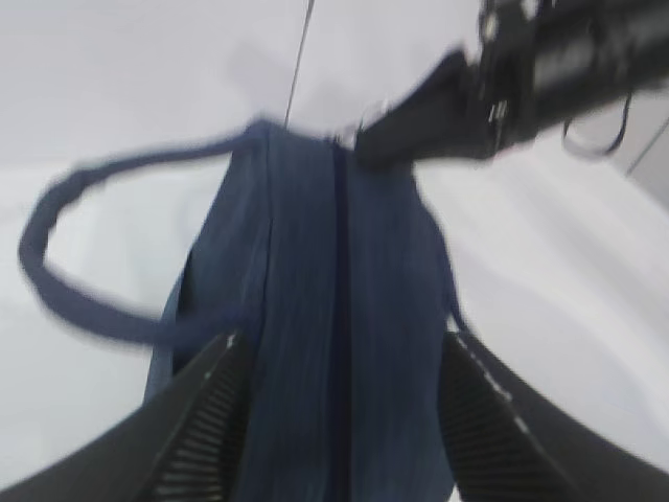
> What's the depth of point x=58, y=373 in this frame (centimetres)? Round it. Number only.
39
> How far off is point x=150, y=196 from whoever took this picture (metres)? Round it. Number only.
0.53
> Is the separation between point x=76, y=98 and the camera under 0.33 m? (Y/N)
N
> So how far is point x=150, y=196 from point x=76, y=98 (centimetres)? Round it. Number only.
11
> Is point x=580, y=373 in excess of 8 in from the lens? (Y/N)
Y
